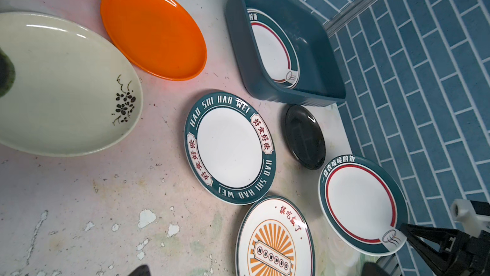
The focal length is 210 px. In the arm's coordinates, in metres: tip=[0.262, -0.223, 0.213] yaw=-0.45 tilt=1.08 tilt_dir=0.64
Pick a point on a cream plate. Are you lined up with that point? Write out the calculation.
Cream plate: pixel (69, 109)
Spot straight below the gripper: (129, 263)
Offset right in the picture: about -0.093 m
Offset up in the picture: about 0.146 m
Picture right, in the arm's axes = (cos(yaw), sin(yaw)) = (cos(-0.45), sin(-0.45)) = (0.900, -0.435)
Picture up, in the arm's axes = (-sin(yaw), cos(yaw)) = (0.435, 0.900)
Move = offset right * picture right + offset up * picture up = -0.093 * (0.900, -0.435) + 0.146 * (0.435, 0.900) = (-0.020, 0.172) m
Goal = tip + move = (0.262, -0.223) + (-0.020, 0.172) = (0.242, -0.051) m
Length of the move = sqrt((-0.020)^2 + 0.172^2) = 0.173 m
Lined up (within 0.02 m)? 0.173 >= 0.02, so no
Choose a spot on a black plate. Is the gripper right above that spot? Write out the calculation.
Black plate: pixel (302, 131)
Spot straight below the gripper: (129, 263)
Offset right in the picture: about 0.317 m
Offset up in the picture: about 0.258 m
Picture right, in the arm's axes = (cos(yaw), sin(yaw)) = (cos(-0.45), sin(-0.45)) = (0.900, -0.435)
Picture up, in the arm's axes = (-sin(yaw), cos(yaw)) = (0.435, 0.900)
Move = offset right * picture right + offset up * picture up = 0.317 * (0.900, -0.435) + 0.258 * (0.435, 0.900) = (0.398, 0.094) m
Goal = tip + move = (0.262, -0.223) + (0.398, 0.094) = (0.660, -0.129) m
Length of the move = sqrt(0.398^2 + 0.094^2) = 0.409 m
Lined up (within 0.02 m)? 0.409 >= 0.02, so no
